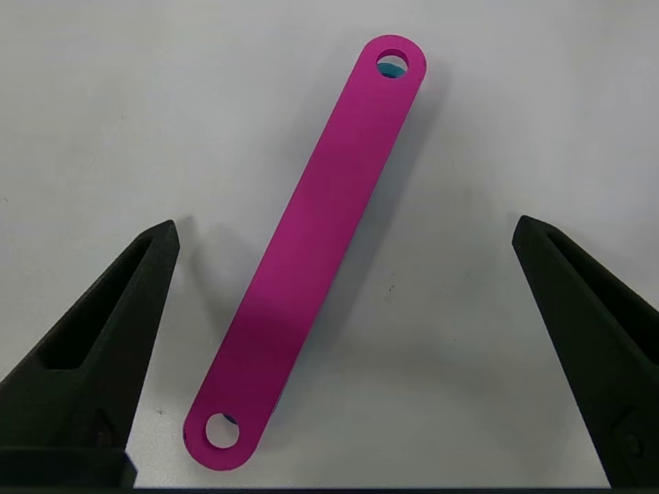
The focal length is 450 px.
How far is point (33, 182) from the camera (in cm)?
14.0
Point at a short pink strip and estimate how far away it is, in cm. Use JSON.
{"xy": [308, 254], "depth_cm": 12.1}
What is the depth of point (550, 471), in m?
0.124
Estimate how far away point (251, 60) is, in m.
0.145
